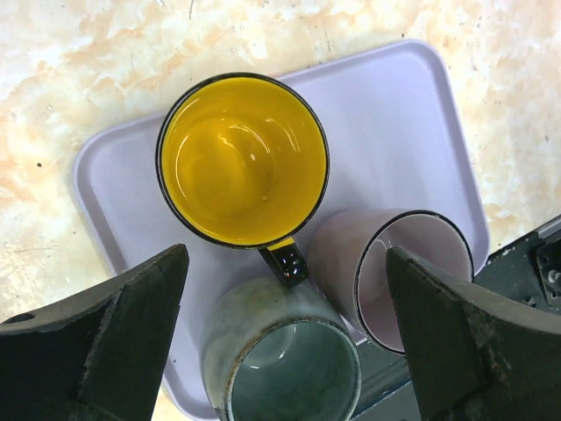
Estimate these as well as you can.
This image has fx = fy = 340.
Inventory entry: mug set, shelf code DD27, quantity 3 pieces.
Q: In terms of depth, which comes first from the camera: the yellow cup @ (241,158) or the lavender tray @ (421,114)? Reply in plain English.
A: Comparing how far the yellow cup @ (241,158) and the lavender tray @ (421,114) are from the camera, the nearer is the yellow cup.
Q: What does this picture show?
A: Three mugs, one yellow, one grey-green and one pale, sit on a lilac tray on a pale speckled surface, with black gripper fingers at the edges.
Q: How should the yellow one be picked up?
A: Gently, by its handle or rim.
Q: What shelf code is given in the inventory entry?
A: The shelf code is DD27.
